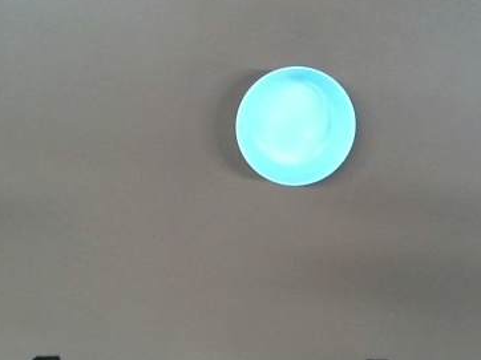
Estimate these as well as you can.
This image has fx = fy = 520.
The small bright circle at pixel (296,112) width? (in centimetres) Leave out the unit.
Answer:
12.2
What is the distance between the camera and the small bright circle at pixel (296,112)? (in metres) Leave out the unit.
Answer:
0.550
